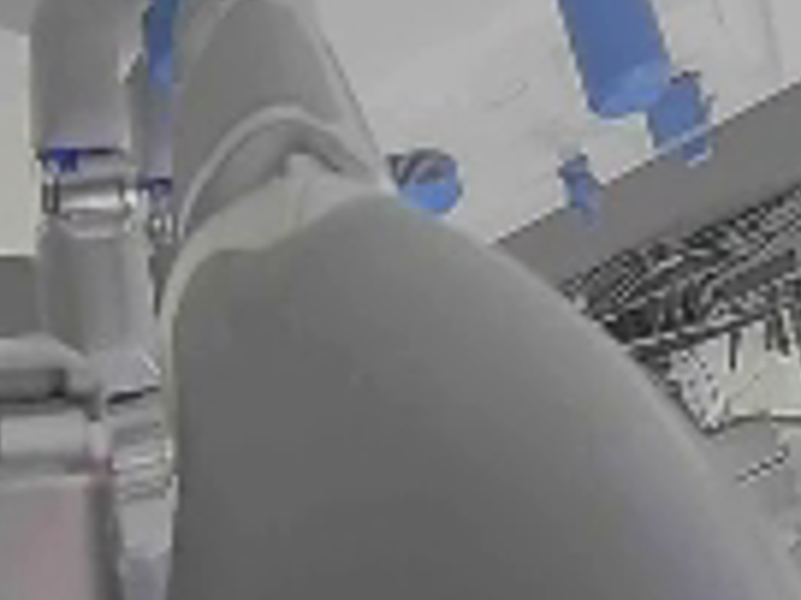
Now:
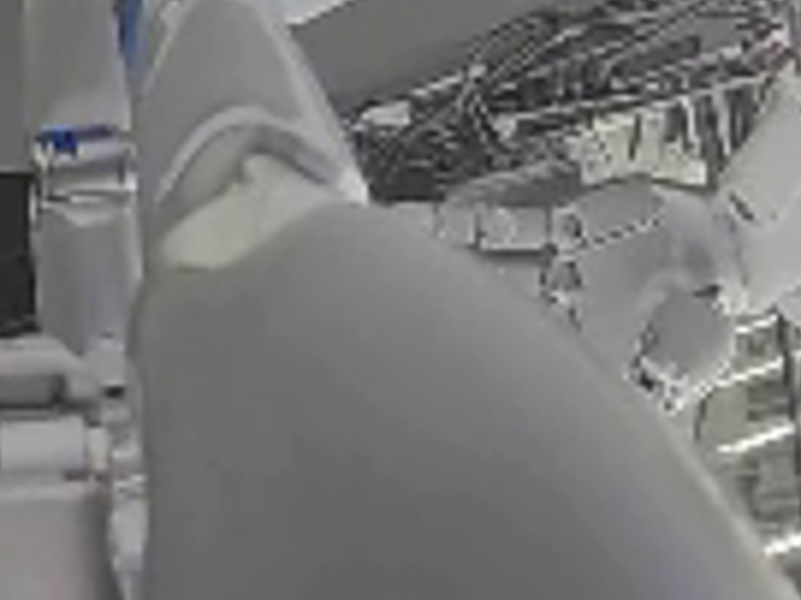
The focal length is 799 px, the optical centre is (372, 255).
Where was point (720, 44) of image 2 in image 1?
out of view
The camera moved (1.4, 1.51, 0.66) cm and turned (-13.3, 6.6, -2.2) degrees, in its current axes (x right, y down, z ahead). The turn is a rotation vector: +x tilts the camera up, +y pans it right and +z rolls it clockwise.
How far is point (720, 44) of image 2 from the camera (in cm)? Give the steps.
Match in image 1: out of view, so can't triangulate
Depth ≈ 76.6 cm
